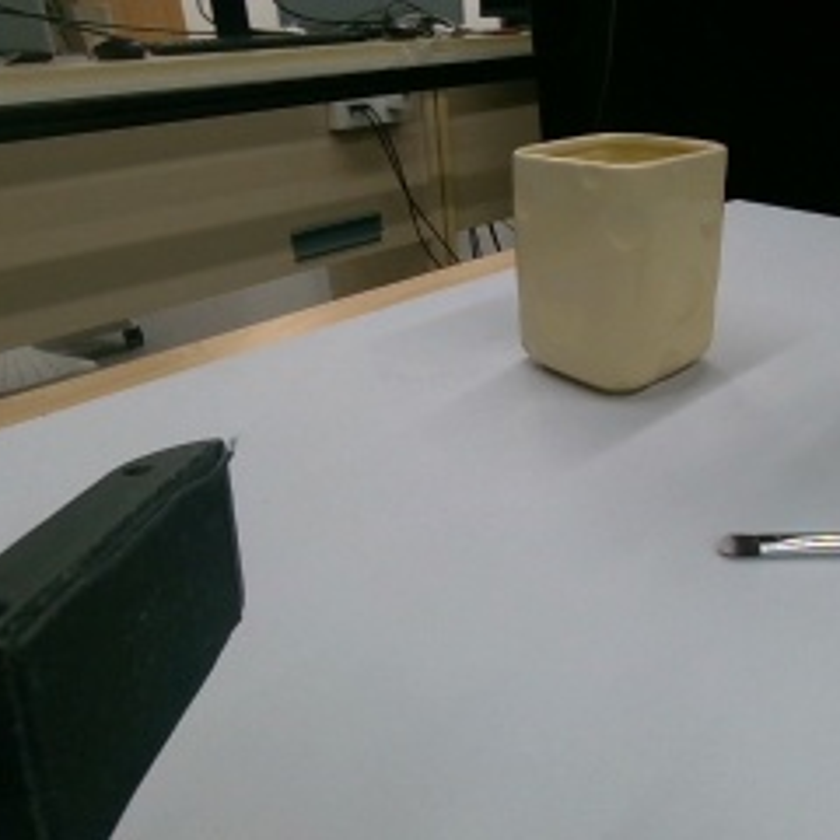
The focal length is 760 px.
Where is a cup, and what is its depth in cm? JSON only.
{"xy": [617, 194], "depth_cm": 31.8}
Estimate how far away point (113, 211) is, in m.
1.317
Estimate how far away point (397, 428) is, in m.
0.352
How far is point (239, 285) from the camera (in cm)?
152.5
